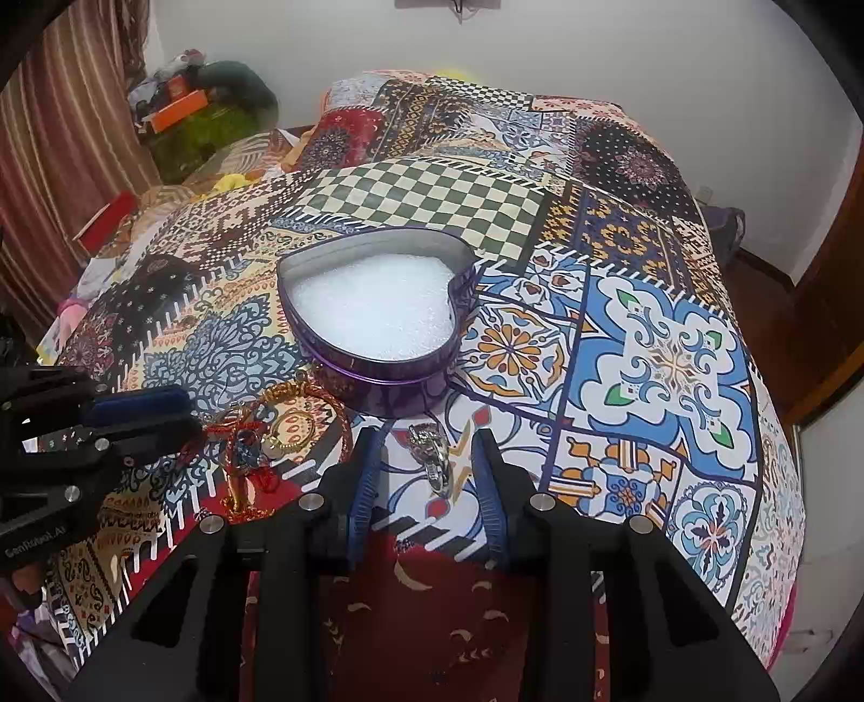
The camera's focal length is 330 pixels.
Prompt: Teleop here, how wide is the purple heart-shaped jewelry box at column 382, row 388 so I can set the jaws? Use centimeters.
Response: 8.0 cm

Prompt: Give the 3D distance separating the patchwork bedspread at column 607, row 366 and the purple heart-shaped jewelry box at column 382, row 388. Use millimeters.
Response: 118 mm

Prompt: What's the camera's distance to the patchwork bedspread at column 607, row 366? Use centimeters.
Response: 15.7 cm

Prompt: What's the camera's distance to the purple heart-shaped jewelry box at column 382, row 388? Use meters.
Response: 0.125 m

